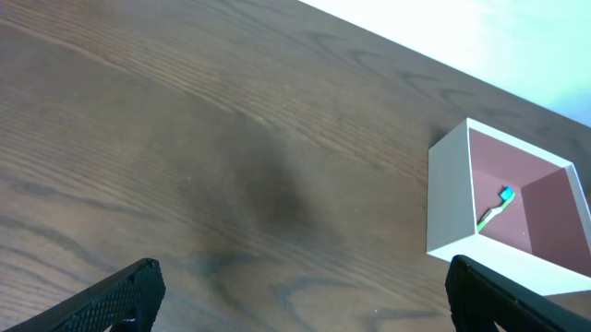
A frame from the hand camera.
- Give me the range from the camera to the container near (448, 197).
Options: 88.4 centimeters | 60.7 centimeters | 128.6 centimeters | 41.7 centimeters
- 41.7 centimeters
- What's the camera depth reading for the spot at pixel (551, 296)?
Options: 88.2 centimeters | 178.5 centimeters | 43.6 centimeters | 361.1 centimeters
- 43.6 centimeters
- The spot at pixel (325, 91) from the container near (448, 197), distance?
Options: 130.4 centimeters | 25.8 centimeters | 76.0 centimeters | 44.2 centimeters
- 25.8 centimeters
- Who's farther from the camera here, the spot at pixel (138, 170) or the spot at pixel (384, 147)?
Options: the spot at pixel (384, 147) | the spot at pixel (138, 170)
- the spot at pixel (384, 147)
